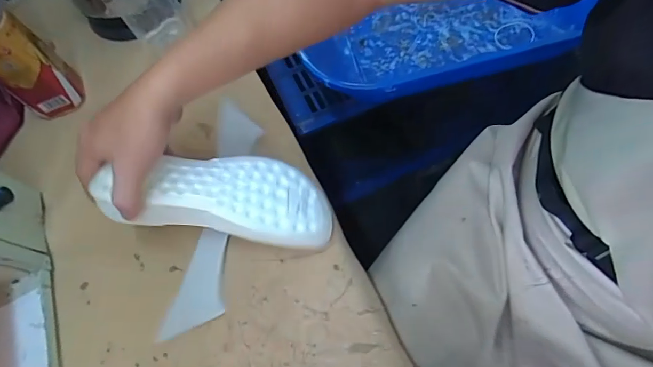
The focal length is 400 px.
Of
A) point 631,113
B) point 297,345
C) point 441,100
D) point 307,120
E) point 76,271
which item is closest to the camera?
point 631,113

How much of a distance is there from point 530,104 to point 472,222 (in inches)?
27.91

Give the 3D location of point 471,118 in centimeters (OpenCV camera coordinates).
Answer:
(39.6, -17.8, 109.6)

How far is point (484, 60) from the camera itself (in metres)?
0.781

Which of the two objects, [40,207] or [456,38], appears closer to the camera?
[40,207]

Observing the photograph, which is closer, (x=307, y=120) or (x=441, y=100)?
(x=307, y=120)

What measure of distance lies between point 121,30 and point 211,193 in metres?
0.316

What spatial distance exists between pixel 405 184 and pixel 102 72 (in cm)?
85.8

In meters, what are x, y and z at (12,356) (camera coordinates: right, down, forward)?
(-0.326, 0.179, 0.417)

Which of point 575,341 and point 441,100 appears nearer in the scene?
point 575,341

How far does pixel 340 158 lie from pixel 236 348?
2.527 ft

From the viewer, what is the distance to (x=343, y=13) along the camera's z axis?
1.219 ft

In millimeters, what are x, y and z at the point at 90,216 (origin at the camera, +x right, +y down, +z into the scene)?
(-277, 39, 472)

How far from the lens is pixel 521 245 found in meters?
0.455

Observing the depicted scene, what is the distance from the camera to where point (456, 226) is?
506 millimetres

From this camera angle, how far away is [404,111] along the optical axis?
1059 mm

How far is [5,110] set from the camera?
541 mm

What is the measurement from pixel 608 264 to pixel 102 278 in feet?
1.726

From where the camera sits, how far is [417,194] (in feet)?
3.995

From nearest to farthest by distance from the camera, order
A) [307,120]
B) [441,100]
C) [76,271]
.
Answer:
1. [76,271]
2. [307,120]
3. [441,100]

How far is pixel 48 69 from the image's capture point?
491mm

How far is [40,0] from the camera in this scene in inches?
24.64

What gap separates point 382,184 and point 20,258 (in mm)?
923
